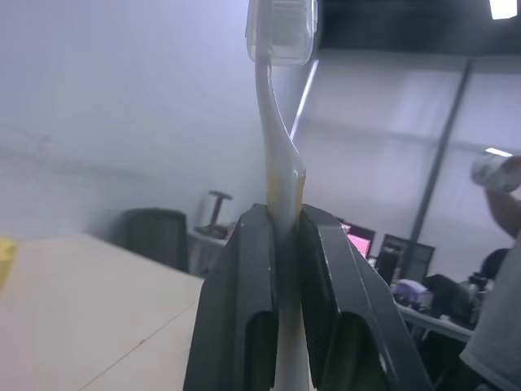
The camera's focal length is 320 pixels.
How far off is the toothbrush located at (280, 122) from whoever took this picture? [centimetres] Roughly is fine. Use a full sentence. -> The estimated depth of the toothbrush located at (280, 122) from the camera is 10 centimetres.
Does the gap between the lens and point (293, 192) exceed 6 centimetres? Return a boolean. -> True
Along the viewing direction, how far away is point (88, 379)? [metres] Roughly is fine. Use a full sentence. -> Point (88, 379) lies at roughly 0.36 metres from the camera.
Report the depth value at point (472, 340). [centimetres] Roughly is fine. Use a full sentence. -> Point (472, 340) is at a depth of 89 centimetres.
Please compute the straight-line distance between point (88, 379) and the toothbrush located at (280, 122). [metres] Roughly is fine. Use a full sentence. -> The toothbrush located at (280, 122) lies at a distance from point (88, 379) of about 0.41 metres.
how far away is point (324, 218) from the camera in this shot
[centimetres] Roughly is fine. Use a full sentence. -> In camera coordinates, point (324, 218) has a depth of 8 centimetres.
